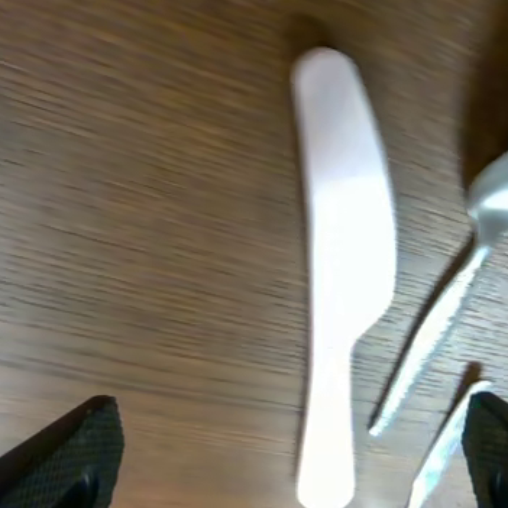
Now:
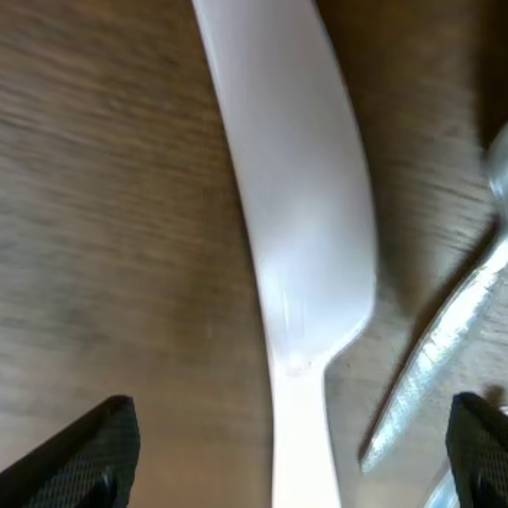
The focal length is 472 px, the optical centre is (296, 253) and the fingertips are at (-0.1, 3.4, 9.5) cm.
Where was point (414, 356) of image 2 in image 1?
[416, 337]
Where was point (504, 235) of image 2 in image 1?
[478, 246]
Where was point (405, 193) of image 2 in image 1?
[412, 216]
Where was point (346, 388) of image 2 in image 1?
[363, 363]
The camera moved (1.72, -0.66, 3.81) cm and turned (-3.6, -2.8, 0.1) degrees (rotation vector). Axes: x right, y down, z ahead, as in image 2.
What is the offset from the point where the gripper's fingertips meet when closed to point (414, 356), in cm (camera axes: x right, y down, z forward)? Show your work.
In image 1: (416, 337)
Lens distortion: small
Without the rotation = (416, 337) rotated by (3.6, 2.8, -0.1) degrees = (440, 307)
Disparity in y = 307 - 356 = -49 px
Pixels from centre = 307 - 253 = 54 px
Depth = (focal length * move down - pixels from centre * move ahead) / disparity = (472 * (-0.66) - 54 * 3.81) / (-49) = (-311.52 - 205.74) / (-49) = -517.26 / (-49) = 10.6 cm
Right of the camera = (x - centre x) * depth / focal length = (414 - 296) * 10.6 / 472 = 2.6 cm
Down from the camera = (y - centre y) * depth / focal length = (356 - 253) * 10.6 / 472 = 2.3 cm
Offset = (right, down, depth) - fingertips = (2.6, 2.3, 10.6) - (-0.1, 3.4, 9.5) = (2.7, -1.1, 1.1) cm
Would closing now pinch that exact spot? maybe
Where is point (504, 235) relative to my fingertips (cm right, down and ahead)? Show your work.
In image 1: (478, 246)
Lens distortion: small
Without the rotation = (478, 246) rotated by (3.6, 2.8, -0.1) degrees = (506, 215)
Disparity in y = 215 - 235 = -20 px
Pixels from centre = 215 - 253 = -38 px
Depth = (focal length * move down - pixels from centre * move ahead) / disparity = (472 * (-0.66) - (-38) * 3.81) / (-20) = (-311.52 - (-144.78)) / (-20) = -166.74 / (-20) = 8.3 cm
Right of the camera = (x - centre x) * depth / focal length = (504 - 296) * 8.3 / 472 = 3.7 cm
Down from the camera = (y - centre y) * depth / focal length = (235 - 253) * 8.3 / 472 = -0.3 cm
Offset = (right, down, depth) - fingertips = (3.7, -0.3, 8.3) - (-0.1, 3.4, 9.5) = (3.8, -3.7, -1.2) cm
Would closing now pinch that exact spot? no
